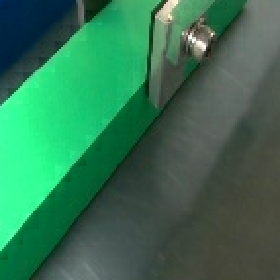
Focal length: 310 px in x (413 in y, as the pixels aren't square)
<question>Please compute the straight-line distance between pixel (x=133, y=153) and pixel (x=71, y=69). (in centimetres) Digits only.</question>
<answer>4.7</answer>
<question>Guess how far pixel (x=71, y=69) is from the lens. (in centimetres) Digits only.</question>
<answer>14.1</answer>
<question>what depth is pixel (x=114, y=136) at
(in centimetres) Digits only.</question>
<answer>14.1</answer>
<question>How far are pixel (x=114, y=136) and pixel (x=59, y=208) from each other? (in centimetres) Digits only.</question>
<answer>3.4</answer>
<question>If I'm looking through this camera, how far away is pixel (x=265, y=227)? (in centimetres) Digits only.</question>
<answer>11.3</answer>
